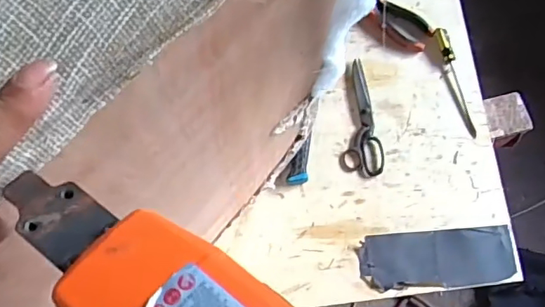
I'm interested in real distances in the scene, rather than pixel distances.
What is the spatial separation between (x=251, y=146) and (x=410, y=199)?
12.28 inches

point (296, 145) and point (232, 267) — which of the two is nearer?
point (232, 267)

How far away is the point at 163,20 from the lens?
0.866 ft

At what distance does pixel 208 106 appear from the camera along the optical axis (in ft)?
1.319

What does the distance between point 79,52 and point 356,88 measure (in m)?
0.618

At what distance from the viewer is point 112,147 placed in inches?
12.79

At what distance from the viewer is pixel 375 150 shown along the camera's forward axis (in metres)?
0.793

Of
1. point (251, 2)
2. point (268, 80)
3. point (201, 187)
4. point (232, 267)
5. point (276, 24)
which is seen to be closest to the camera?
point (232, 267)

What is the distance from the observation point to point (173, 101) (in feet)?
1.150

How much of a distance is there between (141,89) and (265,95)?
20.8 cm

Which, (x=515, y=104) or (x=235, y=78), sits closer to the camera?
(x=235, y=78)

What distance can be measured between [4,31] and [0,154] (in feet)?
0.189

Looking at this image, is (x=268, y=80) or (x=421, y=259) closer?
(x=268, y=80)

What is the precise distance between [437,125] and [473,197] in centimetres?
12.5

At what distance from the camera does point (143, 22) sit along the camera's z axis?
259 millimetres

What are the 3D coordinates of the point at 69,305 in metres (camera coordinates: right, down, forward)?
(-0.075, 0.057, 0.202)

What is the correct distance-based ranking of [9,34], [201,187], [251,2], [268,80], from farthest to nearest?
[201,187] > [268,80] > [251,2] > [9,34]

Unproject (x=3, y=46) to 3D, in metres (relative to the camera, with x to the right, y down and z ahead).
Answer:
(-0.119, -0.047, 0.249)

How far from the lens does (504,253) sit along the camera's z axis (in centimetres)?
73.2

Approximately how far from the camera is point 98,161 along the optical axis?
1.064 ft

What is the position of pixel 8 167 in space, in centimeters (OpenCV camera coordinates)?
(-12.1, 0.7, 25.6)

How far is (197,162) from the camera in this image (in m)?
0.467

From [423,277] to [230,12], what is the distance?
1.764 ft
